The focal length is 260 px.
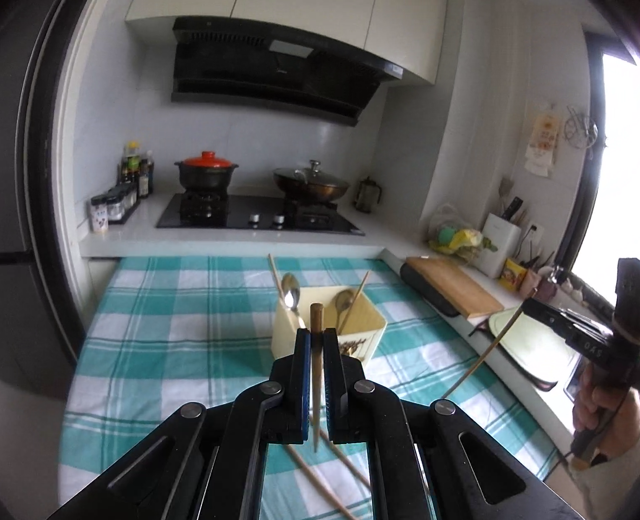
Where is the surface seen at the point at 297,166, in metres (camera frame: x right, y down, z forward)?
(-0.110, -0.473, 1.249)

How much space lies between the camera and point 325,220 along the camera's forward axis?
3.405 ft

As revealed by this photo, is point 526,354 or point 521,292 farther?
point 521,292

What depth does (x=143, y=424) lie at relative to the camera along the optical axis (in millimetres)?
252

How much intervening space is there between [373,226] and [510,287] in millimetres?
670

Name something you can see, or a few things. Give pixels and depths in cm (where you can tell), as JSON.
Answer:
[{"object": "wooden chopstick", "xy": [316, 370]}, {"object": "teal checked cloth", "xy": [169, 328], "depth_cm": 43.9}, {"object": "cream square utensil holder", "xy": [360, 328]}, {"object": "lidded wok", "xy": [312, 183], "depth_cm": 90.0}, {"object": "red-lidded pot", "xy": [207, 171], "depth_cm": 79.8}, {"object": "gas hob", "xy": [257, 217], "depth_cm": 85.1}]

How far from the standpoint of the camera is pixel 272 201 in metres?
1.150

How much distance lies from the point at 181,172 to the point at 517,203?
50.99 inches

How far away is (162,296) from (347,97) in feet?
3.569

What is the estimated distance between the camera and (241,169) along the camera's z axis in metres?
1.153

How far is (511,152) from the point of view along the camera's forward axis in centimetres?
85.2

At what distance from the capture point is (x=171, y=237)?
0.657 m

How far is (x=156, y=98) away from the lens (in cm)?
82.4

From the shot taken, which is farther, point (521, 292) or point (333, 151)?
point (333, 151)

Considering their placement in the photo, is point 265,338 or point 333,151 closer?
point 265,338

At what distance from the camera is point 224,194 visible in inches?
36.38

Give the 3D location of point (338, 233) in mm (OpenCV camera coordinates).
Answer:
(68, -99, 948)

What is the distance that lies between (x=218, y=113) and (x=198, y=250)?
0.724m
